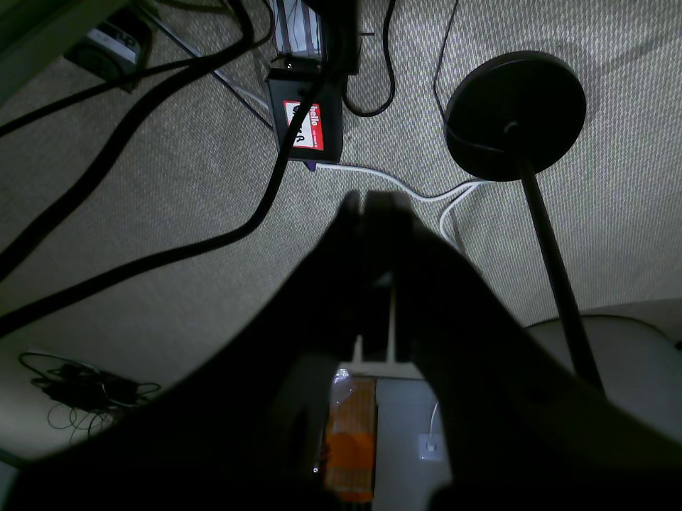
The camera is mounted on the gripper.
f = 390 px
The 3D distance between the surface at (369, 87) and the surface at (351, 182) comes to seventeen centimetres.
From where the picture was taken, the surface at (510, 191) is about sixty-seven centimetres away.
The z-distance from the camera to the surface at (602, 94) is fifty-three centimetres.
The surface at (356, 108) appears at a camera distance of fifty-eight centimetres.
